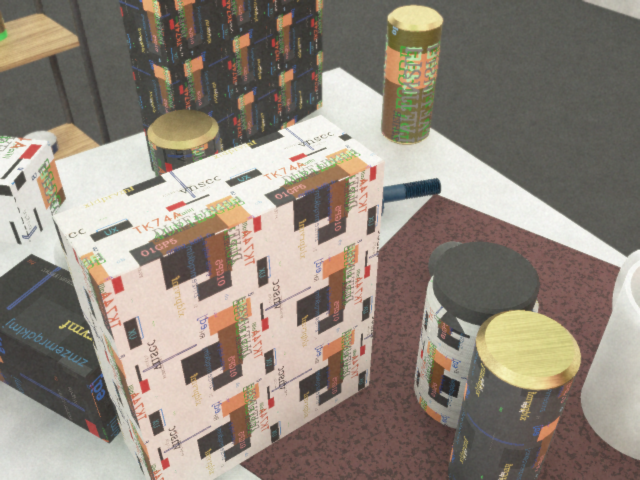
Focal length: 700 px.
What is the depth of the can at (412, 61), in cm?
70.5
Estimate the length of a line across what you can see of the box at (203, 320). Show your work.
Real size ≈ 17.1 cm
Edge pixels: (98, 360), (377, 255)
Size in pixels = √((377 - 98)² + (360 - 255)²) = 298 px
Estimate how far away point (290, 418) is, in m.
0.465
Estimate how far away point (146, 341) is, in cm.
34.4
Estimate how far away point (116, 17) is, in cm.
307.6
